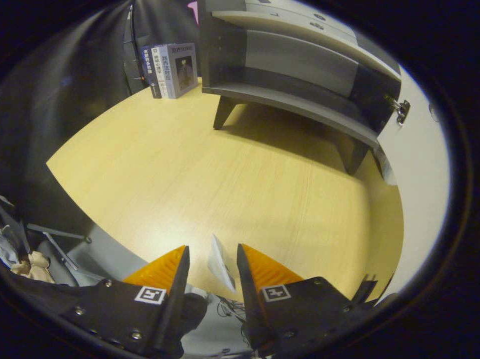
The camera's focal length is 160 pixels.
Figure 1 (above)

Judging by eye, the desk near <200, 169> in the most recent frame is 30 cm from the camera.
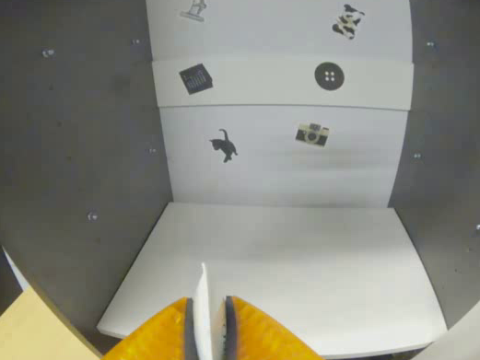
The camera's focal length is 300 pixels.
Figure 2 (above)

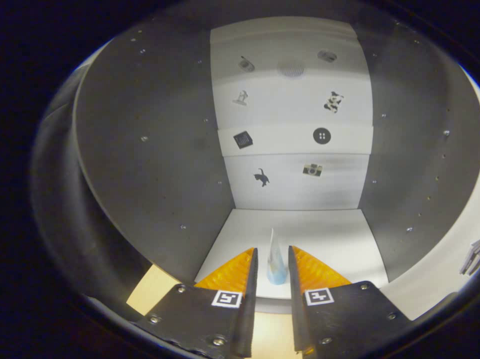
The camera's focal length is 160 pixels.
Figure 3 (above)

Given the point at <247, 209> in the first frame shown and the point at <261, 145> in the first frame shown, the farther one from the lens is the point at <261, 145> in the first frame shown.
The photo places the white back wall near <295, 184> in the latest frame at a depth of 37 cm.
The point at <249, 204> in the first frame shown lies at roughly 26 cm from the camera.
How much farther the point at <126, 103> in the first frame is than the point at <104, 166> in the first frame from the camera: 18 cm.
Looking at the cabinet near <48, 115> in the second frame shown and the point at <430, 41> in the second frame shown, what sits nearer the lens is the cabinet near <48, 115> in the second frame shown.
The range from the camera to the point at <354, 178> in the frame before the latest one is 42 cm.
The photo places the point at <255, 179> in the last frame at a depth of 40 cm.
